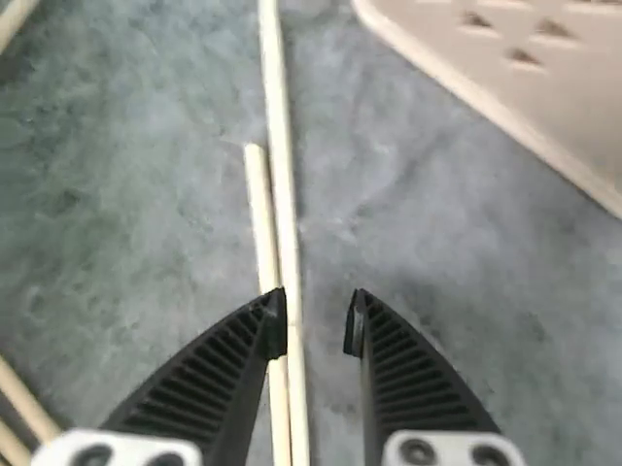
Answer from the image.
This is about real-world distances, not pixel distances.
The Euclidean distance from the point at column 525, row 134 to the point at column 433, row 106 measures 0.032 m.
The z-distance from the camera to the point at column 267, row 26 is 0.150 m.
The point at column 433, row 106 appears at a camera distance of 0.152 m.
